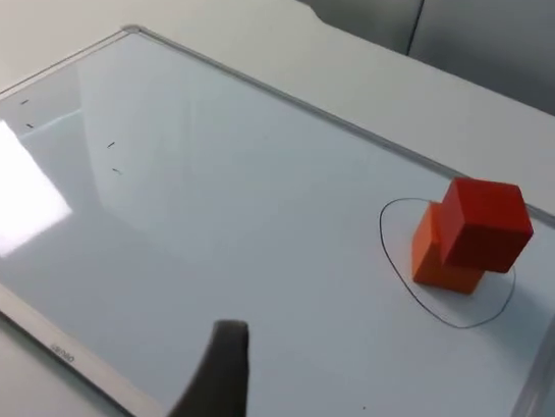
(1) What horizontal direction, left or right, takes the orange cube at column 429, row 272 to the whiteboard at column 140, row 196 in this picture?
Solution: Left
(2) If the robot picked up the red cube at column 486, row 227, would it need to carry it left or right to reach the whiteboard at column 140, row 196?
Solution: Left
(3) Assuming the orange cube at column 429, row 272 stays put, should the whiteboard at column 140, row 196 be carried down or up in the picture to reach it?
Solution: Down
